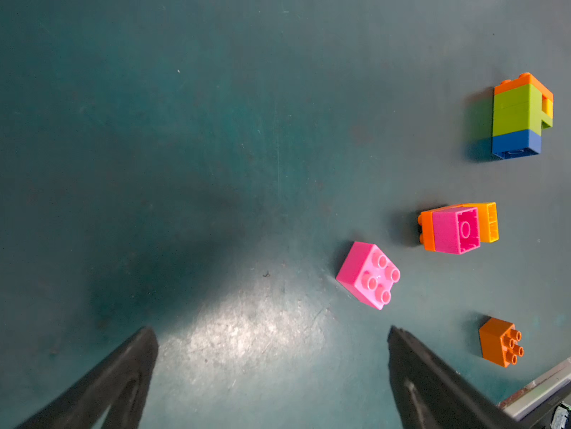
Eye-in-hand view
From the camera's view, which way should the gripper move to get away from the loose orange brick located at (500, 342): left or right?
left

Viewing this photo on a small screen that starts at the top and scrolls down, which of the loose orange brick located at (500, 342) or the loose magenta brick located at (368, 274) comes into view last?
the loose orange brick

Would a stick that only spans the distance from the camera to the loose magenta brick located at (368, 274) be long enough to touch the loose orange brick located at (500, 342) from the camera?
no

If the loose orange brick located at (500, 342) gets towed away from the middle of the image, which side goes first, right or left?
right

